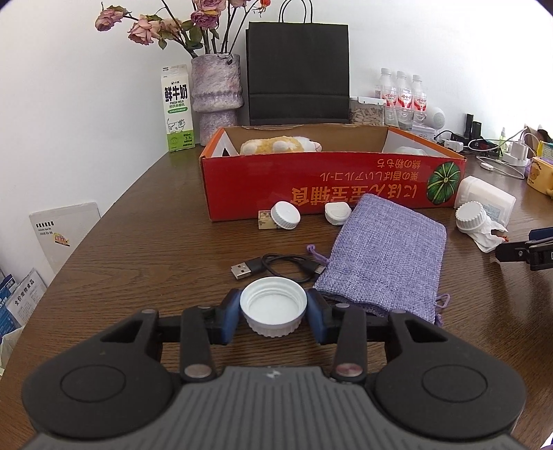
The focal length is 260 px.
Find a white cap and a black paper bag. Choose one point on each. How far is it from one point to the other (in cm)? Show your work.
White cap: pixel (285, 214), depth ≈ 25.1 cm
Black paper bag: pixel (298, 64), depth ≈ 54.0 cm
Offset across the image ≈ 39.7 cm
Depth offset = 54.0 - 25.1 = 28.9 cm
Distance = sqrt(offset across the image^2 + depth offset^2) = sqrt(39.7^2 + 28.9^2) = 49.1 cm
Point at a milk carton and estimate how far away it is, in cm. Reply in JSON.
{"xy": [175, 85], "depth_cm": 54.4}
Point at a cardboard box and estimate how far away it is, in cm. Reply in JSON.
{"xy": [354, 164], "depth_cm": 25.2}
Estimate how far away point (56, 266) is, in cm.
87.5
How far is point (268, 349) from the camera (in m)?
0.145
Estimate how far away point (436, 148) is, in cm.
32.3
